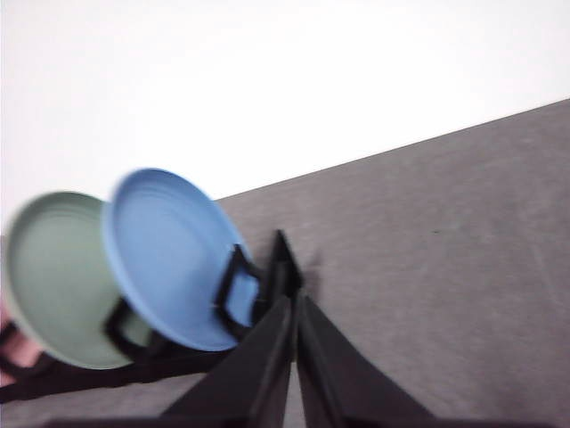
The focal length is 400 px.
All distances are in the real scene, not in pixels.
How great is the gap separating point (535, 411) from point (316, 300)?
0.735 feet

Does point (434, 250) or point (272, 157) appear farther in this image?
point (272, 157)

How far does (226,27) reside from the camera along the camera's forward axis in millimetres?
655

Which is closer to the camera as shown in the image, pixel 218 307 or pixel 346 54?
pixel 218 307

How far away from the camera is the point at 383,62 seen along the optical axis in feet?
2.17

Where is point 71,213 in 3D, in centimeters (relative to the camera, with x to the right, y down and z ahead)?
(-24.7, 0.1, 45.2)

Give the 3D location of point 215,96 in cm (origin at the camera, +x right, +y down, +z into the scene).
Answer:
(-13.6, -20.5, 71.2)

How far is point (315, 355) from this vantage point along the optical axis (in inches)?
3.41

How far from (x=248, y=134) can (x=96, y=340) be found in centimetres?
44.5

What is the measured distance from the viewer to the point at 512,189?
50.3cm

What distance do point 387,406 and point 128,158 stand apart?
802 mm

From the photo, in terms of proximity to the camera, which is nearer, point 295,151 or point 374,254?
point 374,254

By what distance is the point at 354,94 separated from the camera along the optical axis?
69.0 centimetres

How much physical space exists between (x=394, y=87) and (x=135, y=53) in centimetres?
44.1

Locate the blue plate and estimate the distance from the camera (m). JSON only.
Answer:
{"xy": [174, 254], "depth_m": 0.412}

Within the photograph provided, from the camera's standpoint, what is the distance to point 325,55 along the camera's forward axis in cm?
66.4

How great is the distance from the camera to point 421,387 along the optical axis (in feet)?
1.04

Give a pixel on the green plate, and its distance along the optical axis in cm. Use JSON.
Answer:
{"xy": [58, 277], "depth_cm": 40.8}

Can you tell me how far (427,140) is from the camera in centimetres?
71.6
